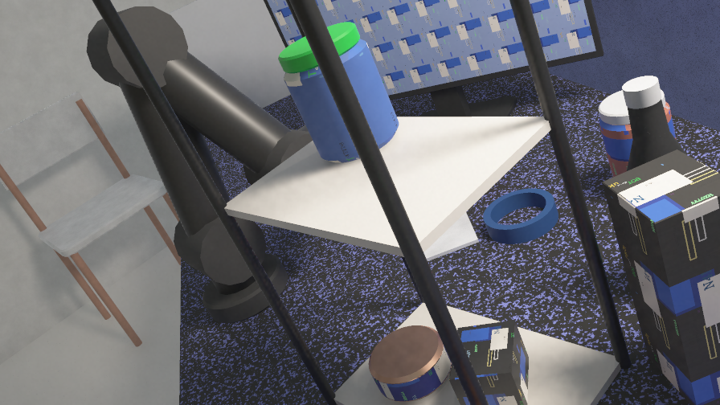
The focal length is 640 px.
Q: Is the can @ column 410, row 363 less than 1600 mm out from the lens?
A: yes
Q: In this picture, how far from the camera is the jar @ column 321, row 101 in mm?
A: approximately 550 mm
Q: Check: point column 113, row 191 nearer than 4000 mm to camera?
A: yes
